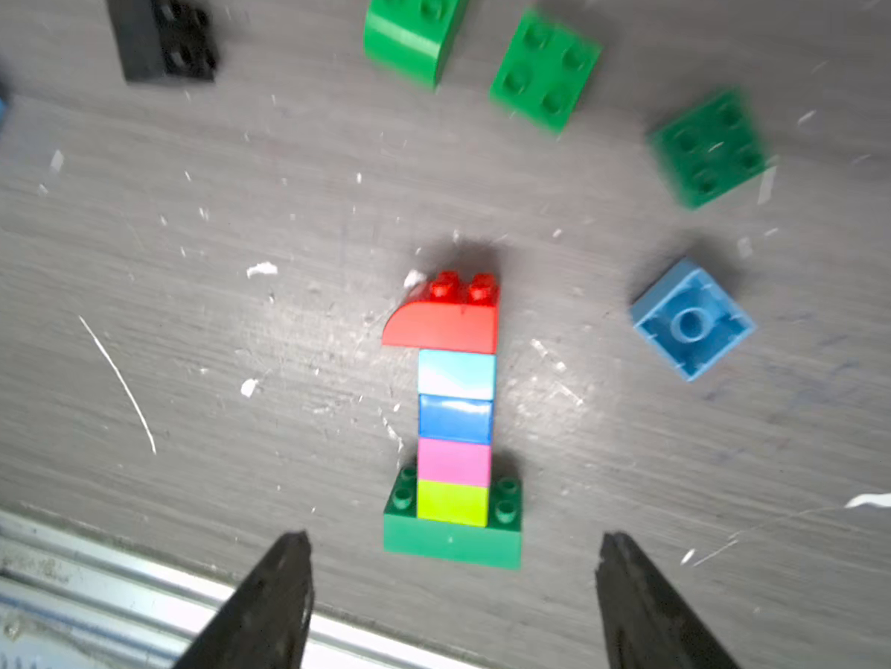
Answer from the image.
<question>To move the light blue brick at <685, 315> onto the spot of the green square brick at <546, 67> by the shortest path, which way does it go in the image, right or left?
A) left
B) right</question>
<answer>A) left</answer>
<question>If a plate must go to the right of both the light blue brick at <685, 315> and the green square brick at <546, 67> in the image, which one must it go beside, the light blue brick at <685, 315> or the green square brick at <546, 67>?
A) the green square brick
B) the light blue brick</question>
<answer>B) the light blue brick</answer>
